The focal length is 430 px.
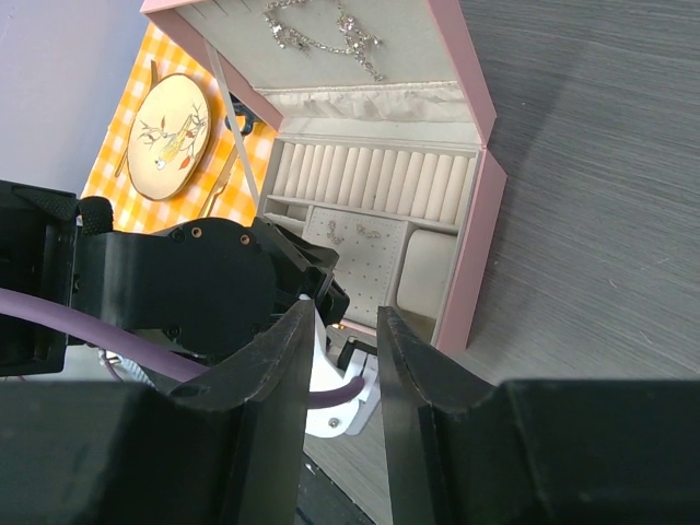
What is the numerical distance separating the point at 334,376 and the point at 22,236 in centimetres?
15.7

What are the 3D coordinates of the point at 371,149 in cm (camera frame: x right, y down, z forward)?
(1.9, -10.6, 40.4)

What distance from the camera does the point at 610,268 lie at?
35.0 cm

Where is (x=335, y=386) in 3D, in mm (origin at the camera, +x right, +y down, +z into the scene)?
(-9, 67, 231)

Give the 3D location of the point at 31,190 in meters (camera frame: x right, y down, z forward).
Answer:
(-0.142, -0.031, 0.187)

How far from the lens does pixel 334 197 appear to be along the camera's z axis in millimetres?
419

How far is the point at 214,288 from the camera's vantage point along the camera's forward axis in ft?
0.549

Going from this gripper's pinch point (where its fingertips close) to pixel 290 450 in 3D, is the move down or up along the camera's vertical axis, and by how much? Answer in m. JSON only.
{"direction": "down", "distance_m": 0.024}

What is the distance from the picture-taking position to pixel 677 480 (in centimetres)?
3.0

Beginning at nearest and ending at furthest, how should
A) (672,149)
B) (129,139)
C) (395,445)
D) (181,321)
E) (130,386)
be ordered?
(130,386) < (395,445) < (181,321) < (672,149) < (129,139)

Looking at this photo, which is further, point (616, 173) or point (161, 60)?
point (161, 60)

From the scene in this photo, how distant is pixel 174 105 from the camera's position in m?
0.671

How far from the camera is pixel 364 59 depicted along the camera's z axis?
308mm

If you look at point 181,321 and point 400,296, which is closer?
point 181,321

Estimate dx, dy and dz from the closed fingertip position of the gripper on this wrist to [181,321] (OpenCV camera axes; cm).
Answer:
(-6.0, 0.4, 0.7)

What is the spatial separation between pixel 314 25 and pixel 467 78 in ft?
0.367

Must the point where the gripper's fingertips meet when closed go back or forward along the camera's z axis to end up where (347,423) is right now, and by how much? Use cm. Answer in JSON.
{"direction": "forward", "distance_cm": 9.4}

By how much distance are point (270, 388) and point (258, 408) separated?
13 mm

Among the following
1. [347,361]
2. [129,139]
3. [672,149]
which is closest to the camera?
[347,361]

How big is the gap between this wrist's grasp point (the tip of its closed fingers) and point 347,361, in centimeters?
8.9

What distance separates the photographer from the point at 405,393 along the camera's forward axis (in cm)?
7.5

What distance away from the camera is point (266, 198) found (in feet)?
1.491

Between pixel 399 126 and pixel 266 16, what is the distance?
140 mm

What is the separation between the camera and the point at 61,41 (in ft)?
2.318

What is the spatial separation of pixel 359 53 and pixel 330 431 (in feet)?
0.817

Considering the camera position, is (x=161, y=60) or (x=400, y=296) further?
(x=161, y=60)

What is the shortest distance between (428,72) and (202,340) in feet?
0.802
